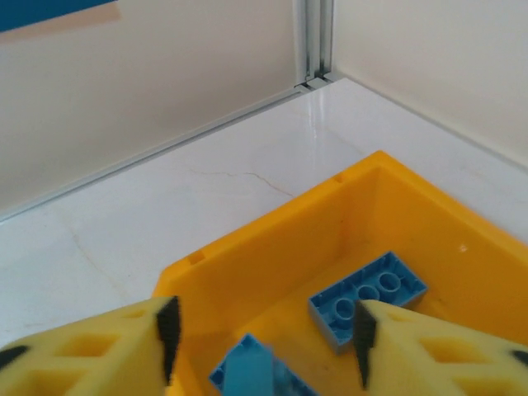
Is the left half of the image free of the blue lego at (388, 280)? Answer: yes
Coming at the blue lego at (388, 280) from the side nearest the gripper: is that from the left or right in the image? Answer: left
